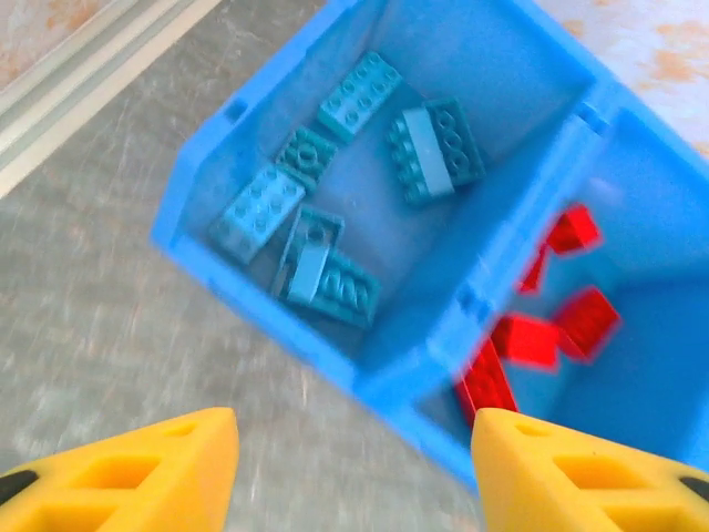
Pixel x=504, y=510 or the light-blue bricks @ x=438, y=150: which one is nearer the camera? pixel x=504, y=510
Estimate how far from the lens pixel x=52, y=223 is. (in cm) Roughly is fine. approximately 27 centimeters
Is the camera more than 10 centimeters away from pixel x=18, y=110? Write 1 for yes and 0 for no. 1
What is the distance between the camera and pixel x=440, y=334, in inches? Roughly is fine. approximately 8 inches
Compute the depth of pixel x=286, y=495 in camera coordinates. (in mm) approximately 282 millimeters
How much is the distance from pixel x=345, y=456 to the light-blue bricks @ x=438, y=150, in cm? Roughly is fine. approximately 22 centimeters
